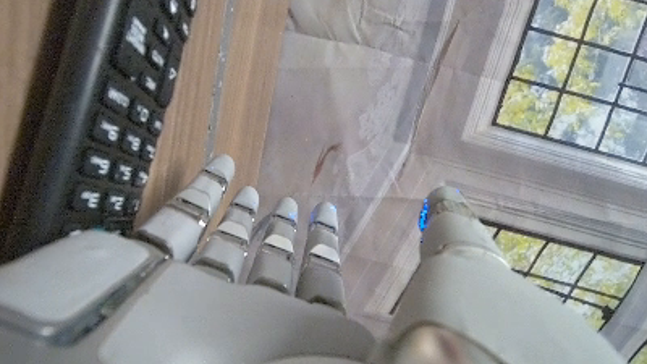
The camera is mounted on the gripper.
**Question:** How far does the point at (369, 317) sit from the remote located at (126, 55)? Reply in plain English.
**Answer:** My estimate is 505 millimeters.

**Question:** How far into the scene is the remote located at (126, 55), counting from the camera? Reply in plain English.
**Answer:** 94 millimeters.

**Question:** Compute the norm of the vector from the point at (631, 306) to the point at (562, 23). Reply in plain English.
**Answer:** Roughly 376 millimeters in a straight line.

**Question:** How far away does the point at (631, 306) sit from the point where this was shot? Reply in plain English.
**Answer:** It's roughly 540 millimeters from the lens.

